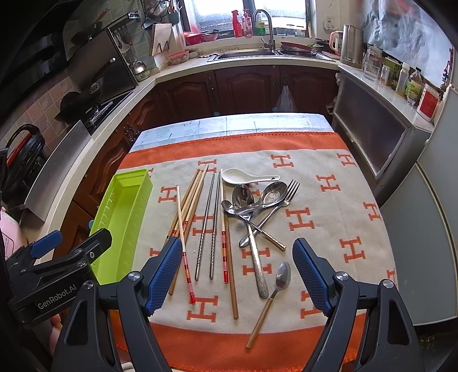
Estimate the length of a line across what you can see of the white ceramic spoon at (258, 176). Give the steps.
Physical size ≈ 12.0 cm
Endpoints: (221, 176), (279, 176)
Size in the image = 279 − 221 = 58 px
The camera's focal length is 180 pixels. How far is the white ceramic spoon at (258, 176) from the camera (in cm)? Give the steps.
Distance = focal length × physical size / size in the image = 180 × 12.0 / 58 = 37.2 cm
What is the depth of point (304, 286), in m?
0.232
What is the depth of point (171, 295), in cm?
24.4
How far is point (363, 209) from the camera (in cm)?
28.9
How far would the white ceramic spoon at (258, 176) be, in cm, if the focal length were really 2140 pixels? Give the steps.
Distance = focal length × physical size / size in the image = 2140 × 12.0 / 58 = 442.8 cm
